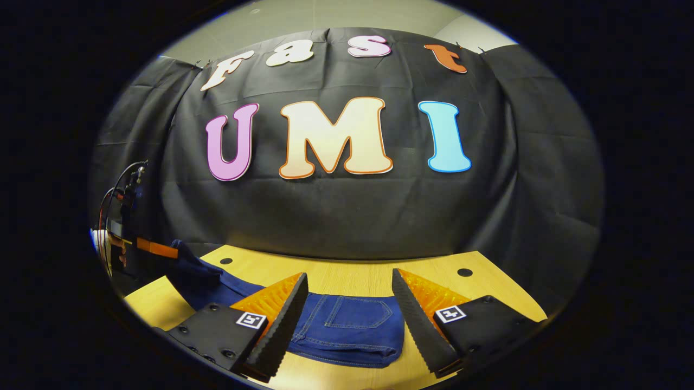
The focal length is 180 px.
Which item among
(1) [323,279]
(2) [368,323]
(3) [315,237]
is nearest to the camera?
(2) [368,323]

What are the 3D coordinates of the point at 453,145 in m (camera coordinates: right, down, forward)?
(0.382, -0.218, 0.516)

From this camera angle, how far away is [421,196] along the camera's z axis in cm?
55.3

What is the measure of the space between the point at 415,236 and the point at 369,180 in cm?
29.0

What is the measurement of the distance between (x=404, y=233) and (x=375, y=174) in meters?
0.258

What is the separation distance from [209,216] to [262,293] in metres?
0.816

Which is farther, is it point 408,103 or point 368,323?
point 408,103

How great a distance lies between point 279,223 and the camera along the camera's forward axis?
2.019 feet

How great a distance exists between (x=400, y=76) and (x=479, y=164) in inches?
20.02

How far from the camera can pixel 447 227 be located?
574 mm

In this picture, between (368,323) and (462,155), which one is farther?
(462,155)

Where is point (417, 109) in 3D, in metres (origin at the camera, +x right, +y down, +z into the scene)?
(0.256, -0.377, 0.523)

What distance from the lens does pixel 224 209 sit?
2.026 ft

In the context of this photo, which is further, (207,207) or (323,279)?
(207,207)

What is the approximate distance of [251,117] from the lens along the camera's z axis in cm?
53.4

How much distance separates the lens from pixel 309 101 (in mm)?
545

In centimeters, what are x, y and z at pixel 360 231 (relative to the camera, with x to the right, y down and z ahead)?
(4.4, 12.9, 59.5)

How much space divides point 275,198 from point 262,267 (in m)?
0.301

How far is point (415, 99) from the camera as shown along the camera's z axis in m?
0.521

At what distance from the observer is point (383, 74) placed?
0.523 m

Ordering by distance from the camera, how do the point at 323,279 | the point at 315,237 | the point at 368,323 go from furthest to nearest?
the point at 315,237
the point at 323,279
the point at 368,323

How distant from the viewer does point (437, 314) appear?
2.40 inches

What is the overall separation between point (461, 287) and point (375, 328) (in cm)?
31.6
